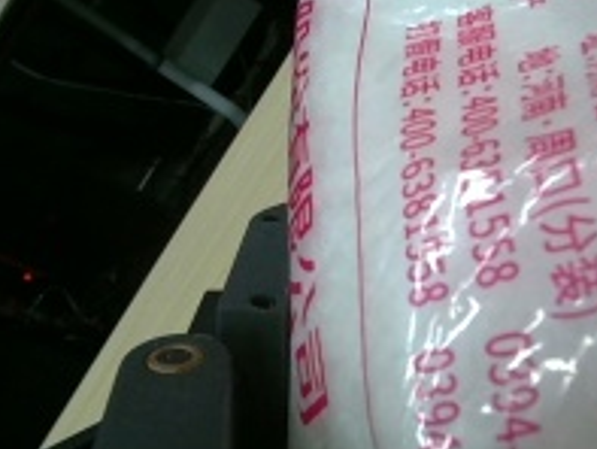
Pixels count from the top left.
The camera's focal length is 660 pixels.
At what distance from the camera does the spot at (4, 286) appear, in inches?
69.3 in.
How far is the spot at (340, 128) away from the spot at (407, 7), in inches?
0.5 in.
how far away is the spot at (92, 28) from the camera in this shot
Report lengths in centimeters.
154.0 cm.
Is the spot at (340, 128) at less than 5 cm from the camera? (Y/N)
N.
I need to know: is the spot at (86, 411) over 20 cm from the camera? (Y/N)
Y.
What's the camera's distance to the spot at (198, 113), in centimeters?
181.2 cm.
